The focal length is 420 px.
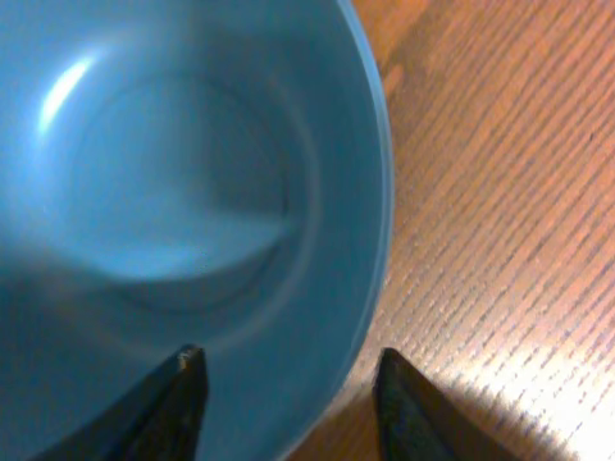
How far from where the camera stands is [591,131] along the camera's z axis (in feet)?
0.424

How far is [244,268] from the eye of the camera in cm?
15.4

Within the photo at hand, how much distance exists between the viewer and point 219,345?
0.148 m

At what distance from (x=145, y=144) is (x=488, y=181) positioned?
4.91 inches

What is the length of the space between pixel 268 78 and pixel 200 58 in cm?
2.9

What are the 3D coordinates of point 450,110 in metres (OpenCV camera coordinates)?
(0.046, -0.039, 0.136)

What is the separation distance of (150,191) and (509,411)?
15.0 centimetres

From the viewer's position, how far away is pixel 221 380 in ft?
0.437

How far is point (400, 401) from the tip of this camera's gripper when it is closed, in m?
0.030

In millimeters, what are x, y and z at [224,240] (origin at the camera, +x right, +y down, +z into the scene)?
(-31, 4, 156)

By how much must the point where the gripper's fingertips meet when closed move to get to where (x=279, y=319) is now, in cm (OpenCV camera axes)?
(-0.4, -0.4, 4.6)

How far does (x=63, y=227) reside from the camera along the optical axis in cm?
16.3

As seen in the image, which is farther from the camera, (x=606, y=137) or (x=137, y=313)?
(x=137, y=313)

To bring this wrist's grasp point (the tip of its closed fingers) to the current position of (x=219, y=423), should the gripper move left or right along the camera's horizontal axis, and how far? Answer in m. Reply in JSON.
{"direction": "left", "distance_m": 0.020}

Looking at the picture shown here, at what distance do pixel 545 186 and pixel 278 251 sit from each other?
0.089 m

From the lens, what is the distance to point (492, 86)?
0.438 feet

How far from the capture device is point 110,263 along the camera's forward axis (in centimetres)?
16.3

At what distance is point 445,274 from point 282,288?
55mm

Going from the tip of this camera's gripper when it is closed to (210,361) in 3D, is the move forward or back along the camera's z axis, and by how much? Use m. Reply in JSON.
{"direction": "forward", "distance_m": 0.049}

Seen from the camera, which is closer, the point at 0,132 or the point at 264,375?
the point at 264,375

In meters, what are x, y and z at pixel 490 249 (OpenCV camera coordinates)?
(0.059, 0.006, 0.138)

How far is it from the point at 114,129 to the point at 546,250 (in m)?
0.161

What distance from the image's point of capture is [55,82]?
6.12 inches

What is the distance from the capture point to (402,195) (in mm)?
142

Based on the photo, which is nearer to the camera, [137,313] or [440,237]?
[440,237]
